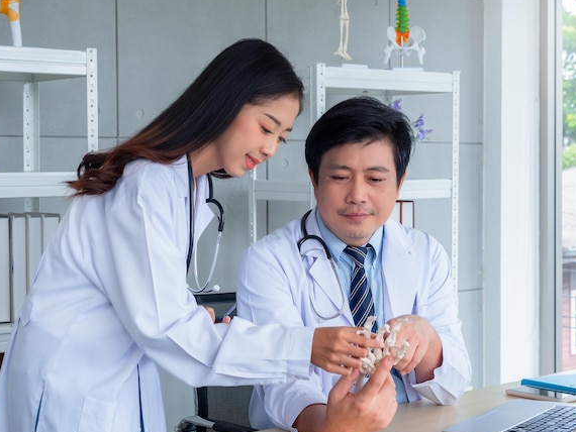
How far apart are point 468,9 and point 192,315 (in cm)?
277

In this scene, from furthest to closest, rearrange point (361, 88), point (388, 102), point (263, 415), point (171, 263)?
1. point (388, 102)
2. point (361, 88)
3. point (263, 415)
4. point (171, 263)

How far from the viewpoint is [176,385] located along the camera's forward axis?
303 cm

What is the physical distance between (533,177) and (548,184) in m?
0.07

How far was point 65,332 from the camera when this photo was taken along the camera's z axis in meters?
1.57

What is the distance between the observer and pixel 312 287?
6.33 ft

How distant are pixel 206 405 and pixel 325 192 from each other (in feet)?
2.02

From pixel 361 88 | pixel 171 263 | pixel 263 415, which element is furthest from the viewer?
pixel 361 88

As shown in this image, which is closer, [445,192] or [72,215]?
[72,215]

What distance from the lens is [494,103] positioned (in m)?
3.84

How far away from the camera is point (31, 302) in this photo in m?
1.62

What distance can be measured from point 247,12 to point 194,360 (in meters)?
1.98

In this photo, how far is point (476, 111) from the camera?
12.7ft

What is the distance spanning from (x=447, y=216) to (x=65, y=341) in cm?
249

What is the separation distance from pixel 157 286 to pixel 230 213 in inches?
67.7

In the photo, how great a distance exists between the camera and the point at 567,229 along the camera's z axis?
3.86 m

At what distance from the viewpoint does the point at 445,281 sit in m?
2.07

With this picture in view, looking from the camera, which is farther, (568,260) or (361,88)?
(568,260)

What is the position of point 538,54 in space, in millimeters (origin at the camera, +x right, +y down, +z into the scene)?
(1138, -738, 3902)

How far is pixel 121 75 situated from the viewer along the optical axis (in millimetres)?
2913

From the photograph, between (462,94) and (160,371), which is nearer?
(160,371)

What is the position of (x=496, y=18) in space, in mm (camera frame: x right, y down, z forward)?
(934, -884, 3839)

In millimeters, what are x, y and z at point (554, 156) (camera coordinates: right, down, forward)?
(1210, -269, 3891)
